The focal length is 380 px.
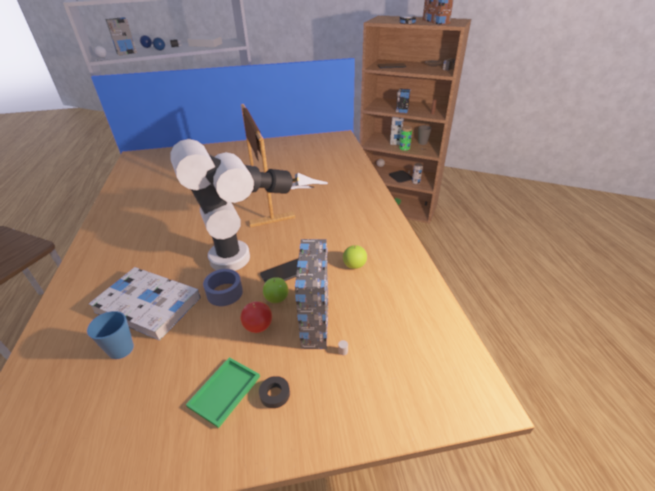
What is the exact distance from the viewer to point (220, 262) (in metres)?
1.12

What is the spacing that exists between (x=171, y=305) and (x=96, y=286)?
289 millimetres

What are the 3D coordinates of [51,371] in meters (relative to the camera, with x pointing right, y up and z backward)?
(-0.638, -0.292, -0.882)

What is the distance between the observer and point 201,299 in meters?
1.05

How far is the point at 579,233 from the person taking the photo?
249.9cm

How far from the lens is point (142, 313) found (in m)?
0.97

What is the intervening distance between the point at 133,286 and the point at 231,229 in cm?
31.0

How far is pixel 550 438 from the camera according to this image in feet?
4.87

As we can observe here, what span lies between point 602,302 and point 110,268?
90.57 inches

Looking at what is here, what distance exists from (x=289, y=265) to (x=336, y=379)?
39.9 cm

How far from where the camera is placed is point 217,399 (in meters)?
0.82

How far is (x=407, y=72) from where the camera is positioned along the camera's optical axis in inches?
83.68

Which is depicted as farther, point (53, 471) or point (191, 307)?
point (191, 307)

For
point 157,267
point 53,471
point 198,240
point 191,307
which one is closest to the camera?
point 53,471

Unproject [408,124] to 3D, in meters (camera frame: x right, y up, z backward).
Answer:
(0.543, 0.805, -2.547)

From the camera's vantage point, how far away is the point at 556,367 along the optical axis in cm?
173.0

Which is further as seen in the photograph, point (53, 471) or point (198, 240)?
point (198, 240)

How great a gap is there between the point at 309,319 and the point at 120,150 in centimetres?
149.2

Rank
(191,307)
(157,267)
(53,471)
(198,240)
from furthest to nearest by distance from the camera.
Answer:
(198,240), (157,267), (191,307), (53,471)

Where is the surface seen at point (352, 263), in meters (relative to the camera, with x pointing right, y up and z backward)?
(0.072, -0.051, -1.098)

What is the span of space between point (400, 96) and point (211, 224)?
163.9 cm

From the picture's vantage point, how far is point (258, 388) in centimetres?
83.8
